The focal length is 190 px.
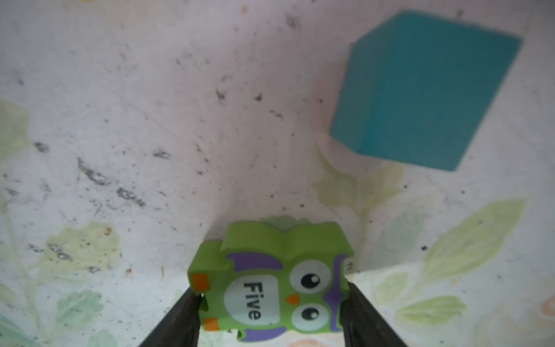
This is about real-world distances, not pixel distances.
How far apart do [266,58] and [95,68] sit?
0.06 m

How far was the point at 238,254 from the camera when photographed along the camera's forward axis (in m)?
0.08

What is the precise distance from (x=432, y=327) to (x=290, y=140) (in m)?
0.14

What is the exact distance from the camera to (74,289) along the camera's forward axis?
111mm

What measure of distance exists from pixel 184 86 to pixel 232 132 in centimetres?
2.3

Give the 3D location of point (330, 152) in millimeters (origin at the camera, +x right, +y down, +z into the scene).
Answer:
(25, -12, 82)

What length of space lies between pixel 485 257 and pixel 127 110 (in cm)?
18.1

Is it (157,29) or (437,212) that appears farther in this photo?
(437,212)

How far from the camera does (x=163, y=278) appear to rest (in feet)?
0.35

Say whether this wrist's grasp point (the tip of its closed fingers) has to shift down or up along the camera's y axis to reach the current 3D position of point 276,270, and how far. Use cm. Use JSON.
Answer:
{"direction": "up", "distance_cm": 1.7}

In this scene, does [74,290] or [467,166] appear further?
[74,290]

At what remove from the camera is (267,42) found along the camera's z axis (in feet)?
0.22

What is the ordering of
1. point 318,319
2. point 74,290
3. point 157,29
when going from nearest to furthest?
point 157,29
point 318,319
point 74,290

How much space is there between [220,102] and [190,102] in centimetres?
1.2

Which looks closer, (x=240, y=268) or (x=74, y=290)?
(x=240, y=268)

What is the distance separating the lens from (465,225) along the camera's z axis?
3.70 inches

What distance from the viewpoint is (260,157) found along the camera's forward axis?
8.3 centimetres

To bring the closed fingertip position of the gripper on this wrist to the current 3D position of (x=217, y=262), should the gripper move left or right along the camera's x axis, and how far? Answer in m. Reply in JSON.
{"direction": "left", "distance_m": 0.022}

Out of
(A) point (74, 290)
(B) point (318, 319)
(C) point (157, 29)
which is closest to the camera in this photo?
(C) point (157, 29)

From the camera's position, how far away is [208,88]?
7.4 cm

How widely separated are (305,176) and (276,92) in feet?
0.11

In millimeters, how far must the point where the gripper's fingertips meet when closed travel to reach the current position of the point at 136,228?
72

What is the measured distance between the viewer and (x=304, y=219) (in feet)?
0.31

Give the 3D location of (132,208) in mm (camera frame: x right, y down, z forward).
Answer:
(-66, 11, 92)

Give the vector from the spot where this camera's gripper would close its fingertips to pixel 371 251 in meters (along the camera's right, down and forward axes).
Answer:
(0.052, -0.018, 0.006)

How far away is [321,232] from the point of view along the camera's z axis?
3.43 inches

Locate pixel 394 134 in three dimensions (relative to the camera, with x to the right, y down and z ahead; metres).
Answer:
(0.032, -0.012, 0.051)
